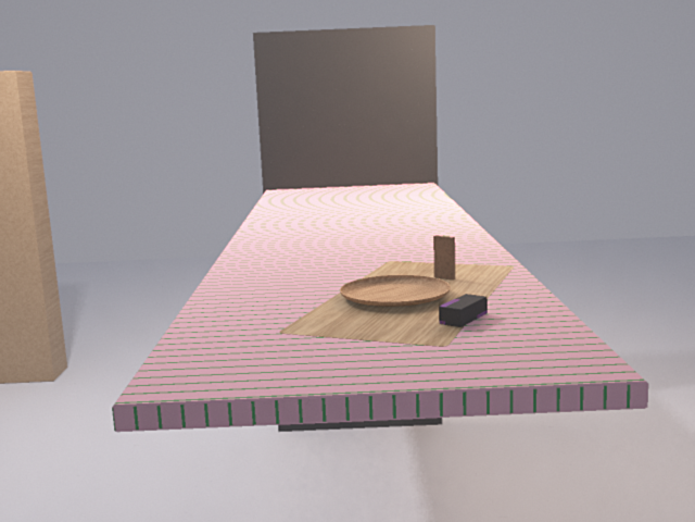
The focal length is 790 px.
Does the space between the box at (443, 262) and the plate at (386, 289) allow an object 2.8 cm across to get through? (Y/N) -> Y
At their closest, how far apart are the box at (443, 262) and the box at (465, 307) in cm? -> Roughly 17.6 cm
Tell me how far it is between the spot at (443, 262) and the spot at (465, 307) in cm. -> Roughly 25.4 cm
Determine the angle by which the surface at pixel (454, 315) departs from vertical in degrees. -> Roughly 0°
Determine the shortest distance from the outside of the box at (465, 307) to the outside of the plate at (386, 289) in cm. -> Roughly 4.6 cm
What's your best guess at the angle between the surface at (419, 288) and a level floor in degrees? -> Roughly 2°
